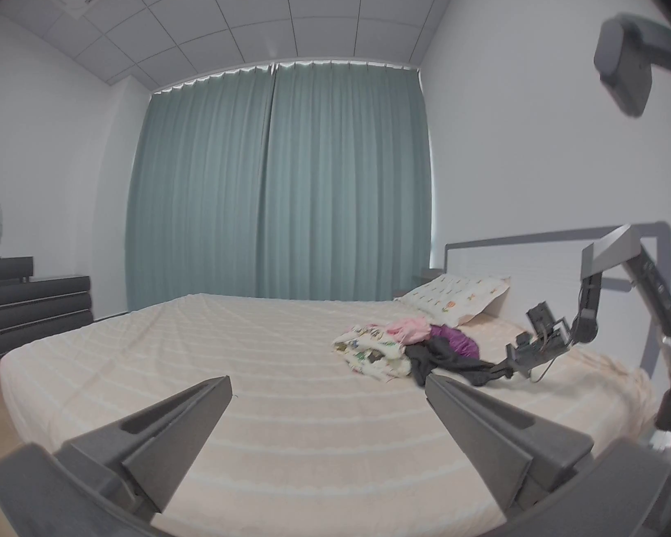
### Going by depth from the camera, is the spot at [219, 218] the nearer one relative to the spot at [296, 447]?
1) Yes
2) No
2)

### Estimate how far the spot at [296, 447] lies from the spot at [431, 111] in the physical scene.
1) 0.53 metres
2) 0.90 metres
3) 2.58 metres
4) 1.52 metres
3)

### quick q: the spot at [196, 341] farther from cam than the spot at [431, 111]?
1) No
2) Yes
1)

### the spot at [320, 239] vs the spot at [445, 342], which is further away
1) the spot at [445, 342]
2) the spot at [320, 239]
2)

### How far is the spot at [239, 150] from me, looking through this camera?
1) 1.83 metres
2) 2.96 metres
1)

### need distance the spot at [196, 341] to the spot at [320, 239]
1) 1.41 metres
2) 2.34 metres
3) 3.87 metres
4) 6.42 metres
1)

